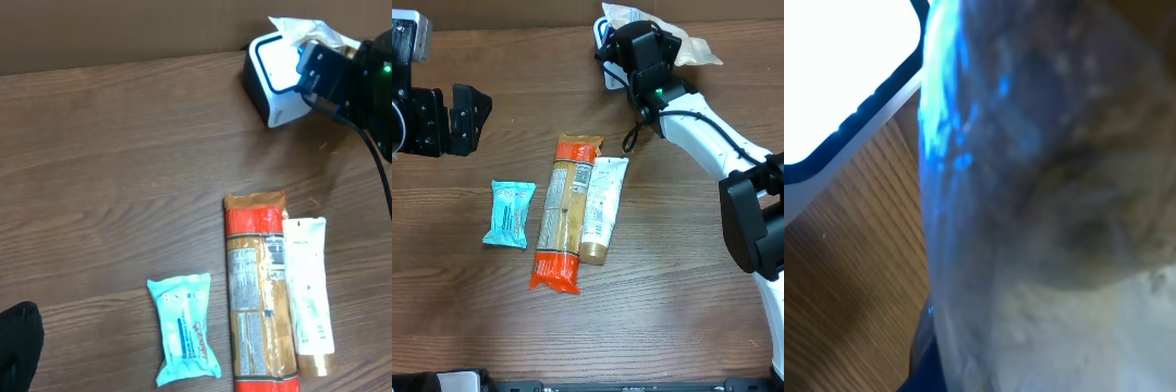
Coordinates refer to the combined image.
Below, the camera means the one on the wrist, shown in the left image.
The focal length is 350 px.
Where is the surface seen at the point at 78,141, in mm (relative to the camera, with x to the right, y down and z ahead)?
(-181, -84, 566)

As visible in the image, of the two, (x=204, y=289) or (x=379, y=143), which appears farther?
(x=204, y=289)

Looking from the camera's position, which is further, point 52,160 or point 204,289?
point 52,160

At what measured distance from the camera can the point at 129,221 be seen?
20.71 inches

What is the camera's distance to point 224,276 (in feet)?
1.653

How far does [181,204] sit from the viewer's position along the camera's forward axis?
538 millimetres

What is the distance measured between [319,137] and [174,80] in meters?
0.266

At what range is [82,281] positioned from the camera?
19.51 inches

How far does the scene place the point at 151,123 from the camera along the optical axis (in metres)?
0.582

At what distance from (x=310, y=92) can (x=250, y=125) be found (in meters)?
0.183

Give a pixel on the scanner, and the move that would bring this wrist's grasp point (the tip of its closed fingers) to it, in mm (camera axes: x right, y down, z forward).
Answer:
(274, 82), offset (115, -209, 440)

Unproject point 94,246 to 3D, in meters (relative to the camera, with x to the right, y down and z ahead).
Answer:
(-0.143, 0.072, 0.512)

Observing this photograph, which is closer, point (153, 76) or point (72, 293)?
point (72, 293)

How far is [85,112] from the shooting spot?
58.4 centimetres

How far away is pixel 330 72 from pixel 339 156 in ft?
0.705

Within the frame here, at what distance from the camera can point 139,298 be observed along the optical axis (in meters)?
0.490

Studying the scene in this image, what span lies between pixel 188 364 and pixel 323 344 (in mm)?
173

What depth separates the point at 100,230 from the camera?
520 millimetres
